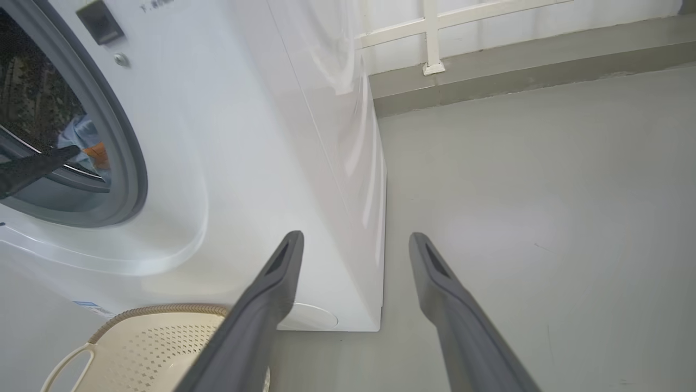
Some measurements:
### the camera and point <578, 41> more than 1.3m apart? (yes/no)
no

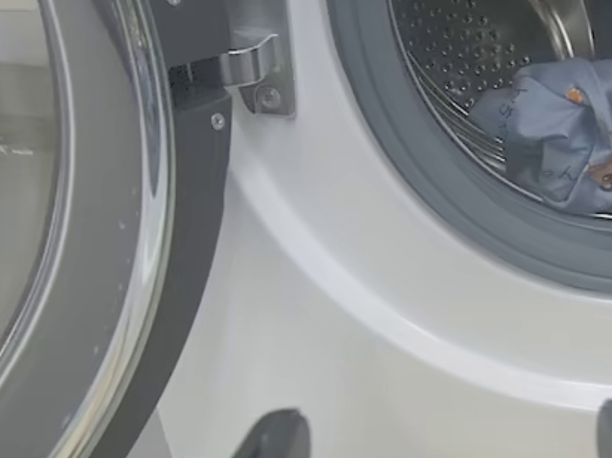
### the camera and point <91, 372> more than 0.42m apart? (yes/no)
no

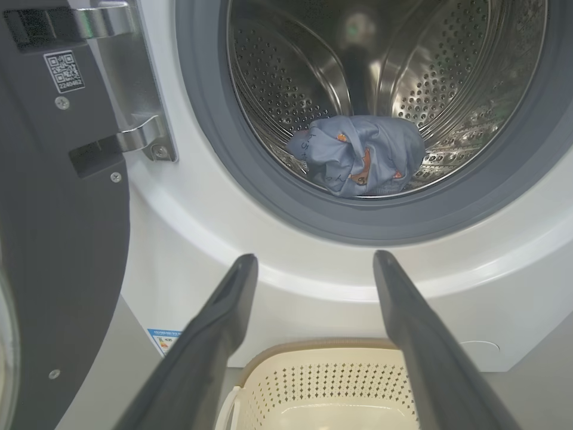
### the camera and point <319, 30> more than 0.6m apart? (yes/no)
no

